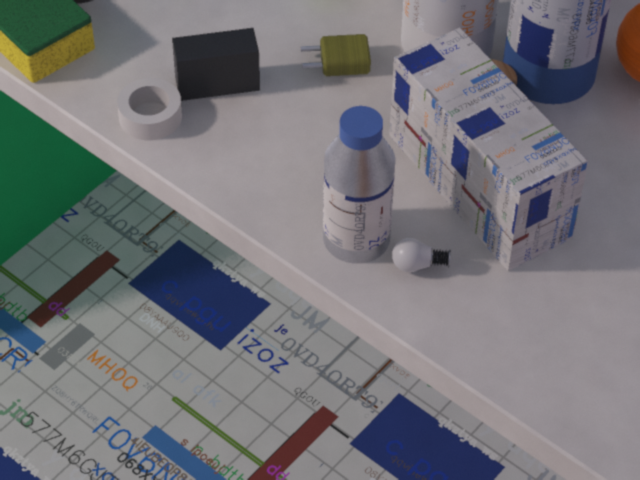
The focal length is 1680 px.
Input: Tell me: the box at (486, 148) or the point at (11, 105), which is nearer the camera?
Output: the box at (486, 148)
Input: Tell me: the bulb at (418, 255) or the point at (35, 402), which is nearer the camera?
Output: the bulb at (418, 255)
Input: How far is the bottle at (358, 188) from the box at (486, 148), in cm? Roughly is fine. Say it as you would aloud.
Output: ten centimetres
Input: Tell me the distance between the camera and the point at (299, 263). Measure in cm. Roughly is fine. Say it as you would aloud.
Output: one hundred twenty-four centimetres
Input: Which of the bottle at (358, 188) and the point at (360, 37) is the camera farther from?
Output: the point at (360, 37)
